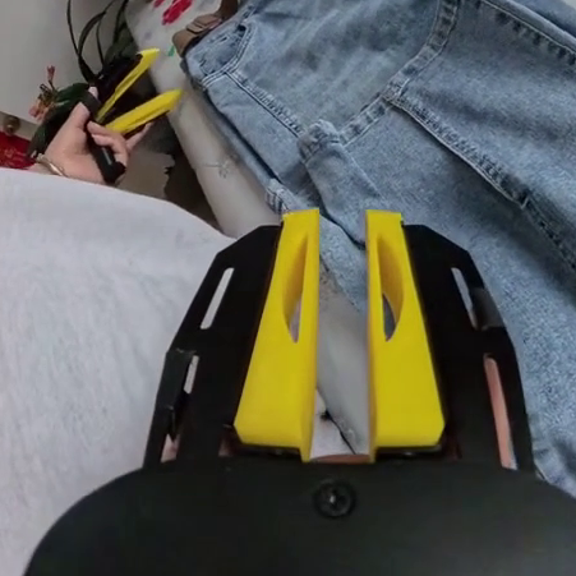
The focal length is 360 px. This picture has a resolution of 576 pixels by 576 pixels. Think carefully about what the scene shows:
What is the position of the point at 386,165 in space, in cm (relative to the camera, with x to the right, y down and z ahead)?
(6.3, -7.7, 21.2)

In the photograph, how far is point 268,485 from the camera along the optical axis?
5.2cm

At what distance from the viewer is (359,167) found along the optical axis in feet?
0.730

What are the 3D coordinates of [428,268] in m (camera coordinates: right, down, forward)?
(0.037, -0.004, 0.089)

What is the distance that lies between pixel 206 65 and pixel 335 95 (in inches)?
6.67

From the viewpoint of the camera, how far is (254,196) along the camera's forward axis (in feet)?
1.070

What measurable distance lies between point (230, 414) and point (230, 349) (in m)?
0.016

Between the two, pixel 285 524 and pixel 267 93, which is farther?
pixel 267 93

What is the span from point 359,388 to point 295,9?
1.079 feet

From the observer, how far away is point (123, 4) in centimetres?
81.0

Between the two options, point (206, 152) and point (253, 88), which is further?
point (206, 152)

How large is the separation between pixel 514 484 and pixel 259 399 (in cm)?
4.8

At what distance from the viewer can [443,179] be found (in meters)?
0.190

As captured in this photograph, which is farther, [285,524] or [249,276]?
[249,276]

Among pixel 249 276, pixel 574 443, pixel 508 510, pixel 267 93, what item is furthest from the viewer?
pixel 267 93

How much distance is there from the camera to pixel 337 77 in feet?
0.788

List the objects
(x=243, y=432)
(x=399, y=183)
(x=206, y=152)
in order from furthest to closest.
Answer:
(x=206, y=152), (x=399, y=183), (x=243, y=432)

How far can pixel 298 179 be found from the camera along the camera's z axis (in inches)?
10.12

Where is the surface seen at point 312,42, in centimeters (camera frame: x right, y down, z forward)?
(1.7, -20.2, 25.0)

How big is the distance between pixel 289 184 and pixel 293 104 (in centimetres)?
7.1

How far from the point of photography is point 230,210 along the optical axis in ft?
1.118

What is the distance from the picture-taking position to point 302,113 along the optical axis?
25.9 centimetres
